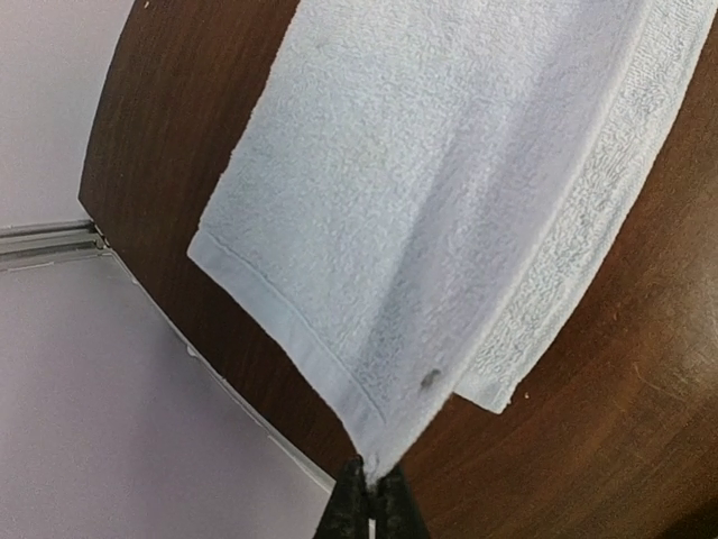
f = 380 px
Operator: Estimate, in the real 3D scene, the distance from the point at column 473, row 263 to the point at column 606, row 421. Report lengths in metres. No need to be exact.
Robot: ~0.09 metres.
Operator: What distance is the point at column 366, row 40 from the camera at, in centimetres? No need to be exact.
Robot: ~15 centimetres.
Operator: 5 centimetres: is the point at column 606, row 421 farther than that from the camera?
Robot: Yes.
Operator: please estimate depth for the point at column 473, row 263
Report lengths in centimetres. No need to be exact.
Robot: ~14 centimetres.
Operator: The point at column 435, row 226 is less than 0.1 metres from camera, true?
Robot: No.
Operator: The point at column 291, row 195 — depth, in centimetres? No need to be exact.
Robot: ~18 centimetres.
